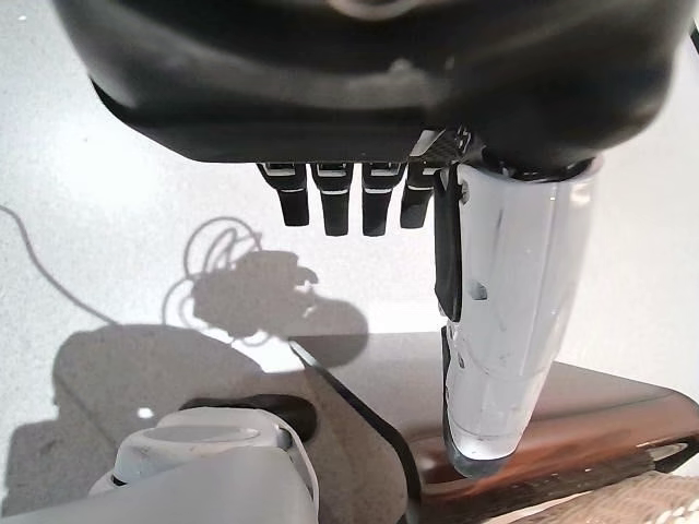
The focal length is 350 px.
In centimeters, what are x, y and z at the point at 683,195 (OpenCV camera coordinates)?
(68.6, -13.1, 73.4)

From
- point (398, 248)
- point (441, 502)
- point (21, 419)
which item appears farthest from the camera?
point (398, 248)

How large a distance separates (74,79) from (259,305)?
0.386m

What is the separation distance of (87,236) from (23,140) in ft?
0.465

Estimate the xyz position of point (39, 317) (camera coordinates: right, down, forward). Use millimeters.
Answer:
(-367, 68, 410)

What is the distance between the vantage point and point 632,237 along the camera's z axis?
0.678 metres

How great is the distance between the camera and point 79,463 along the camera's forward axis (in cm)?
39.8

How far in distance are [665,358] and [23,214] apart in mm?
1050

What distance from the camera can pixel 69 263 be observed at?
1.406 ft

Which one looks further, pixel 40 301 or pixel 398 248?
pixel 398 248

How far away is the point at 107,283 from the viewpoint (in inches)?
17.27

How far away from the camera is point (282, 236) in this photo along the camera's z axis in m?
0.520

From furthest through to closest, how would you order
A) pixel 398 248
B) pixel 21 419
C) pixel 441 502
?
pixel 398 248
pixel 21 419
pixel 441 502

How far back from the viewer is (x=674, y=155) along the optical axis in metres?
0.740

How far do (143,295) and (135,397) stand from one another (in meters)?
0.123

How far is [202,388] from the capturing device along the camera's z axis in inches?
17.80

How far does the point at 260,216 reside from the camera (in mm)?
515

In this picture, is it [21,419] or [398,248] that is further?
[398,248]

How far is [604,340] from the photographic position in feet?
2.084

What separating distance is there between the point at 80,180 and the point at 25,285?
14.0 centimetres

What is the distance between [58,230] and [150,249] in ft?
0.333

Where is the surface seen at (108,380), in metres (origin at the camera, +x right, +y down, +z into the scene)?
(-0.294, 0.146, 0.421)
